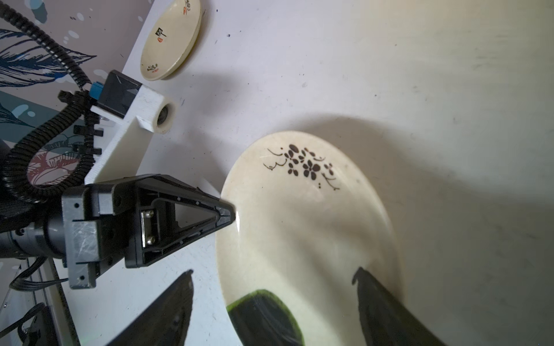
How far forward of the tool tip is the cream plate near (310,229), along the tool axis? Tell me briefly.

To be level with the cream plate near (310,229), the gripper must still advance 1.7 inches.

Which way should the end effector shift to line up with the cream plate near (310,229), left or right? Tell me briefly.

Relative to the end effector, the cream plate near (310,229) falls on the right.

